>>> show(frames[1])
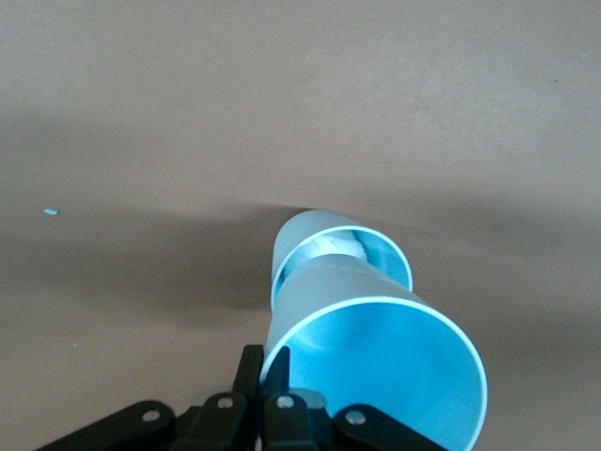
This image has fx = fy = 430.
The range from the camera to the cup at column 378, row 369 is 0.203 m.
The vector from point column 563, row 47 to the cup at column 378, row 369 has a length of 0.252 m.
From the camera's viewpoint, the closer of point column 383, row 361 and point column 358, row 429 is point column 358, row 429.
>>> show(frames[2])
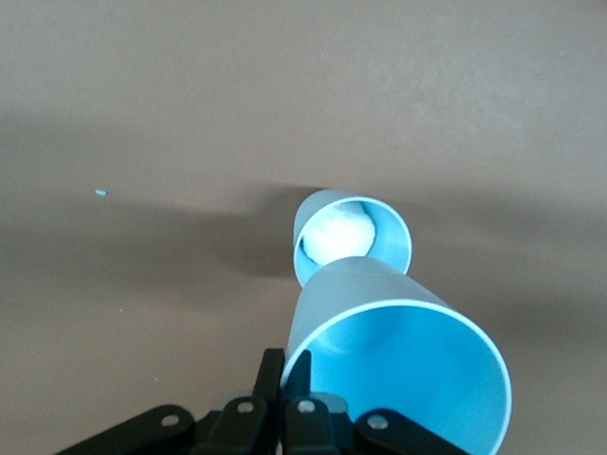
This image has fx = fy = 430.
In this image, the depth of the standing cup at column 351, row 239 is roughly 0.325 m.
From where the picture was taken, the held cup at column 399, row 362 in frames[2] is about 0.200 m away.
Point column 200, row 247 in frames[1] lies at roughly 0.286 m from the camera.
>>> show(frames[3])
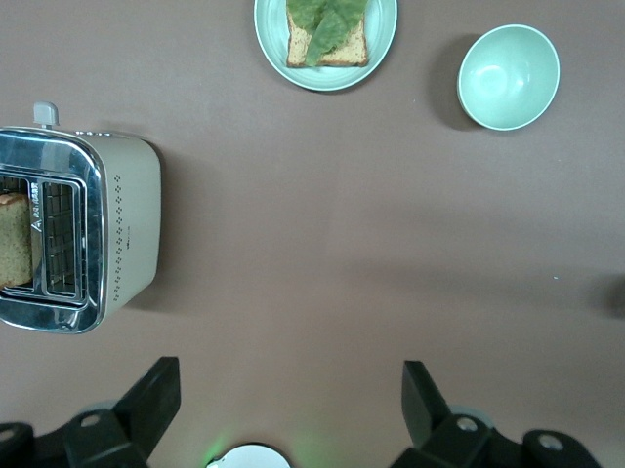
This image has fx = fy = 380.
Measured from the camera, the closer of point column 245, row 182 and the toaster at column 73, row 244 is the toaster at column 73, row 244.
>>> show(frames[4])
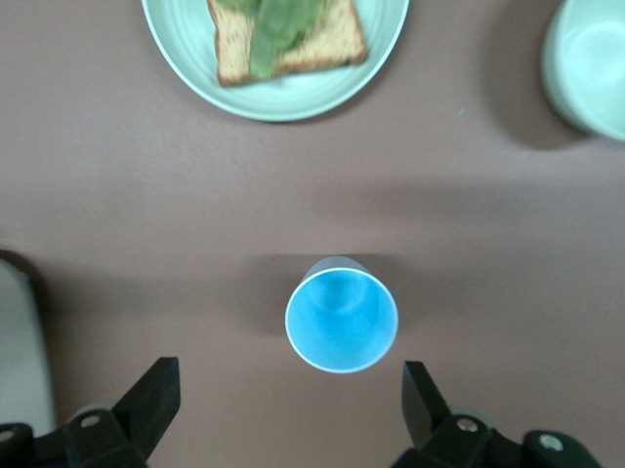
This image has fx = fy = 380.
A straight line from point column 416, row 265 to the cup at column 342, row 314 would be 0.080 m long.
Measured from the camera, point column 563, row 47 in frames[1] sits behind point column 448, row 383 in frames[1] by 0.125 m.
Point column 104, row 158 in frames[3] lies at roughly 0.443 m from the camera.
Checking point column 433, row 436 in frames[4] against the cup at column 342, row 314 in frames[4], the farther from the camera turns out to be the cup at column 342, row 314 in frames[4].
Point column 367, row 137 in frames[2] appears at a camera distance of 0.332 m.
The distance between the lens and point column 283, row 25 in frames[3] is 0.537 m.
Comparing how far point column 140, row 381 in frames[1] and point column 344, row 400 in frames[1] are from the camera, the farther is point column 140, row 381 in frames[1].
